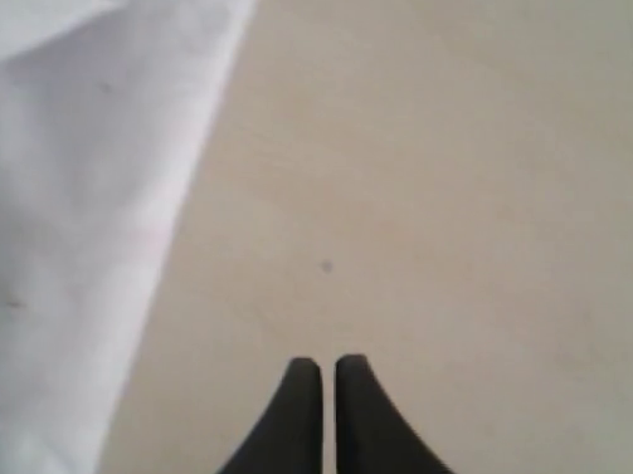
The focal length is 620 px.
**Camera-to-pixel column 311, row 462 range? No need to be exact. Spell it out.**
Eight centimetres.

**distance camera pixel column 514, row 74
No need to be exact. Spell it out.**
Twenty-four centimetres.

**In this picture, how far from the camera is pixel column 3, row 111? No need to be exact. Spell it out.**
Twenty-four centimetres.

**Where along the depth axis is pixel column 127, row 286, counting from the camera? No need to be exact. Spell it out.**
Twenty-four centimetres.

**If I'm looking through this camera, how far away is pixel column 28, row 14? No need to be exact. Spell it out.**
Twenty-four centimetres.

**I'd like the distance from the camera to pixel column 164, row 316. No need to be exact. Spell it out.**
Twenty-four centimetres.

